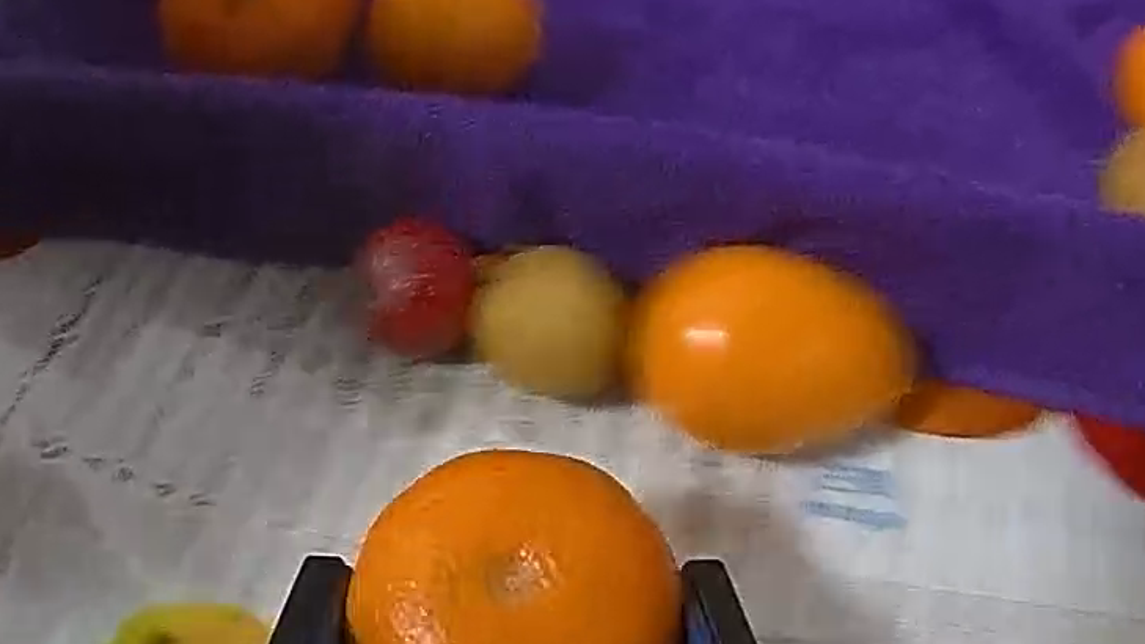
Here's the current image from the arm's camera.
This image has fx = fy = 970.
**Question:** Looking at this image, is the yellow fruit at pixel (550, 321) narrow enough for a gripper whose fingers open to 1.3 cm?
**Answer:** no

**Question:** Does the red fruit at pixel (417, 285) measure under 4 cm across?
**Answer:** yes

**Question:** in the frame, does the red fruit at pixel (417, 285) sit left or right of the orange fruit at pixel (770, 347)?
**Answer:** left

